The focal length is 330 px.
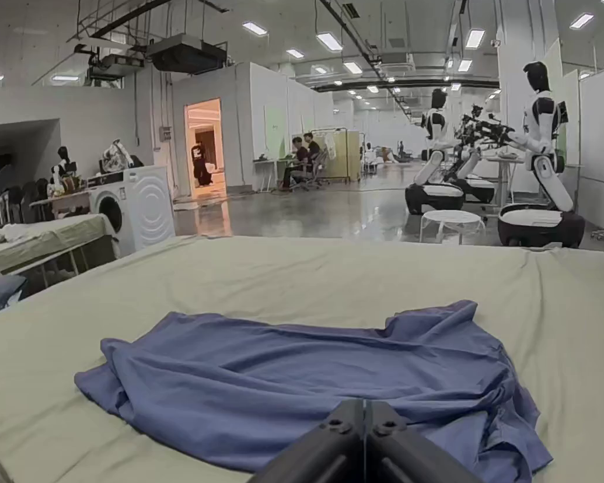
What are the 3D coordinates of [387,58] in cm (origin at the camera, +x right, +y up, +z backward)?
(203.0, 481.0, -765.9)

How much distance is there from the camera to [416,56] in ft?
24.70

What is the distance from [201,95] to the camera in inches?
301.24

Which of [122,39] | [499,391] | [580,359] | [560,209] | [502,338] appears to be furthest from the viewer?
[122,39]

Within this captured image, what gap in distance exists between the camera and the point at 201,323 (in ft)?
2.04

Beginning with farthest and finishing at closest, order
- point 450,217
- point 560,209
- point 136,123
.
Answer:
1. point 136,123
2. point 560,209
3. point 450,217

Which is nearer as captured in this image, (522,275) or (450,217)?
(522,275)

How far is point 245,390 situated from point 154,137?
848.1cm

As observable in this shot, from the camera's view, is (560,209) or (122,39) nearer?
(560,209)

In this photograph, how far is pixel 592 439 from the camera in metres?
0.23

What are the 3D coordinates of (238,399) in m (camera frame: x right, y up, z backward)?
(-0.086, -0.195, -0.385)

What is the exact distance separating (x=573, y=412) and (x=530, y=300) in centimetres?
35.9

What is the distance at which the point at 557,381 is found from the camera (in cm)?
33.9

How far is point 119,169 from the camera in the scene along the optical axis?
274.7 centimetres

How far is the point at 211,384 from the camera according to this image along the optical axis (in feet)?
1.38

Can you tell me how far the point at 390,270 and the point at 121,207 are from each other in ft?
8.56

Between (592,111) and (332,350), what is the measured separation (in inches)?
162.89

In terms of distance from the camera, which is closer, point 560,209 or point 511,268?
point 511,268

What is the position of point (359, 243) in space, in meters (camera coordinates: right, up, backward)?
(0.199, -0.006, -1.138)

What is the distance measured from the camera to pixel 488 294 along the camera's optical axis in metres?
0.64

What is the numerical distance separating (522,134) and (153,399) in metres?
2.55

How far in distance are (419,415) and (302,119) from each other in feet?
28.41

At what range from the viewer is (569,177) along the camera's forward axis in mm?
3365
